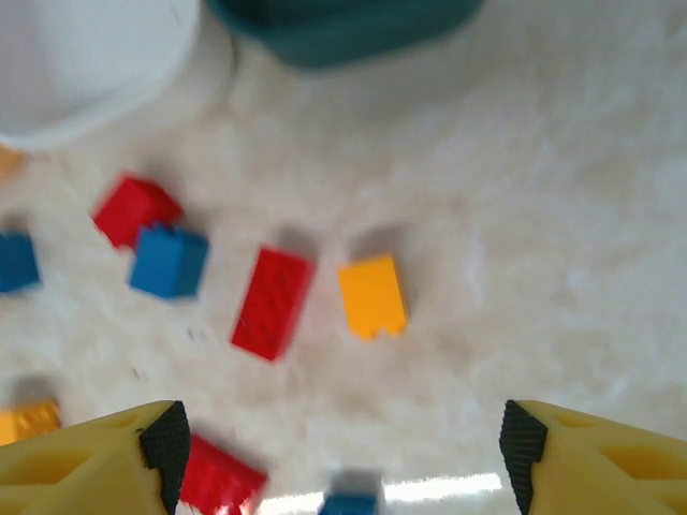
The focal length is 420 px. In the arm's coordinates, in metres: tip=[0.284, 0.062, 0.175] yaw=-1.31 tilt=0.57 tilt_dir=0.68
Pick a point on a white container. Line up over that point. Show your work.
White container: pixel (111, 72)
Going straight down, the gripper lands at: (413, 337)
Offset right in the image: about -0.212 m
Offset up in the image: about 0.186 m
Image right, in the arm's axes = (cos(yaw), sin(yaw)) = (cos(-1.31), sin(-1.31)) = (0.258, -0.966)
Image up, in the arm's axes = (-sin(yaw), cos(yaw)) = (0.966, 0.258)
Move = offset right * image right + offset up * image up = -0.212 * (0.258, -0.966) + 0.186 * (0.966, 0.258) = (0.125, 0.253) m
Target = tip + move = (0.284, 0.062) + (0.125, 0.253) = (0.409, 0.315) m
Distance to move = sqrt(0.125^2 + 0.253^2) = 0.282 m
Lined up before moving (within 0.02 m)? 0.282 >= 0.02, so no
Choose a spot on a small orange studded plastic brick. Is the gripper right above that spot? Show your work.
Small orange studded plastic brick: pixel (370, 290)
Going straight down, the gripper lands at: (413, 337)
Offset right in the image: about -0.019 m
Offset up in the image: about 0.028 m
Image right, in the arm's axes = (cos(yaw), sin(yaw)) = (cos(-1.31), sin(-1.31)) = (0.258, -0.966)
Image up, in the arm's axes = (-sin(yaw), cos(yaw)) = (0.966, 0.258)
Move = offset right * image right + offset up * image up = -0.019 * (0.258, -0.966) + 0.028 * (0.966, 0.258) = (0.022, 0.026) m
Target = tip + move = (0.284, 0.062) + (0.022, 0.026) = (0.306, 0.088) m
Distance to move = sqrt(0.022^2 + 0.026^2) = 0.034 m
Lined up (within 0.02 m)? 0.034 >= 0.02, so no
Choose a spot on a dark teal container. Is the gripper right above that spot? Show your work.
Dark teal container: pixel (308, 32)
Going straight down, the gripper lands at: (413, 337)
Offset right in the image: about -0.041 m
Offset up in the image: about 0.153 m
Image right, in the arm's axes = (cos(yaw), sin(yaw)) = (cos(-1.31), sin(-1.31)) = (0.258, -0.966)
Image up, in the arm's axes = (-sin(yaw), cos(yaw)) = (0.966, 0.258)
Move = offset right * image right + offset up * image up = -0.041 * (0.258, -0.966) + 0.153 * (0.966, 0.258) = (0.137, 0.079) m
Target = tip + move = (0.284, 0.062) + (0.137, 0.079) = (0.421, 0.141) m
Distance to move = sqrt(0.137^2 + 0.079^2) = 0.158 m
Lined up (within 0.02 m)? 0.158 >= 0.02, so no
